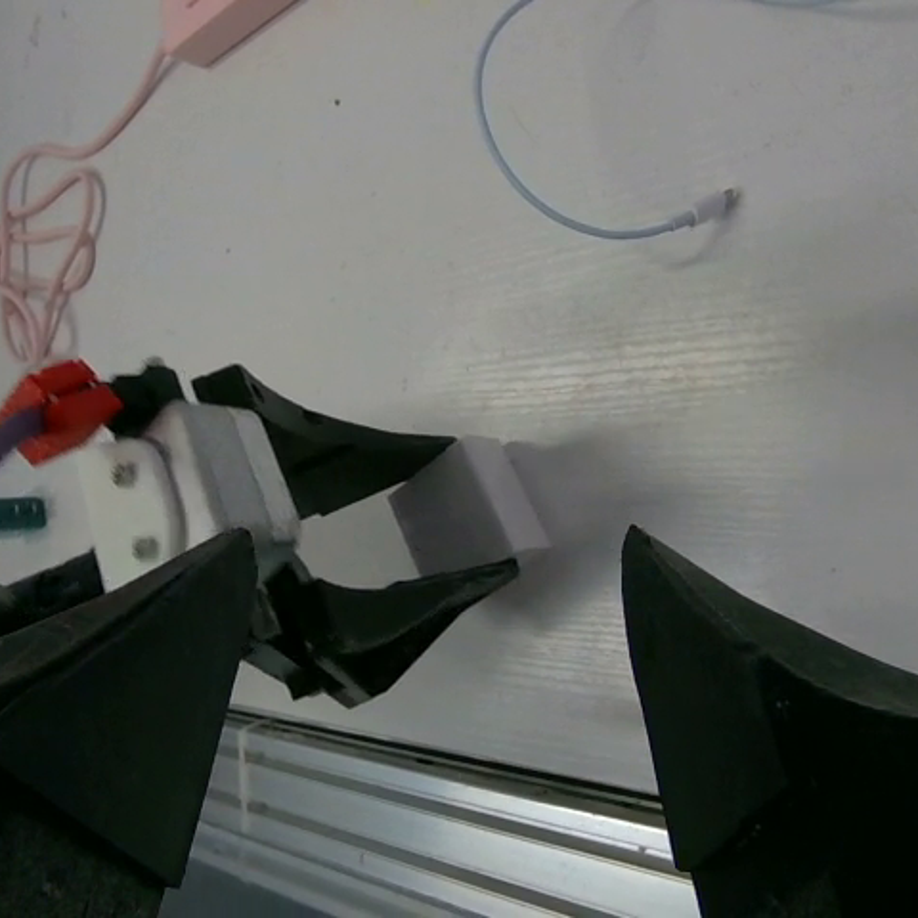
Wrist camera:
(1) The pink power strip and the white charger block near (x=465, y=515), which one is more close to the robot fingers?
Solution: the white charger block
